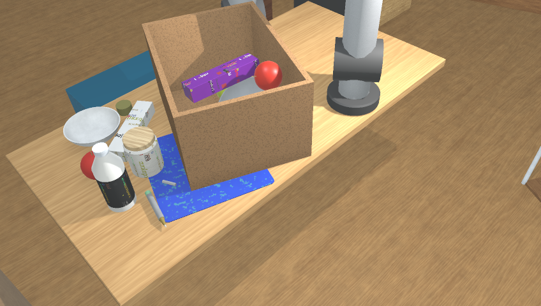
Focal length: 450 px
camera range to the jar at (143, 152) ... 39.7 inches
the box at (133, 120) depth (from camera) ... 46.0 inches
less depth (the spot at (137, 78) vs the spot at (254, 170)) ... the spot at (254, 170)
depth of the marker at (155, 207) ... 38.9 inches
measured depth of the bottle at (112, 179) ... 36.6 inches
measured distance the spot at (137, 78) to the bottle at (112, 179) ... 66.4 inches
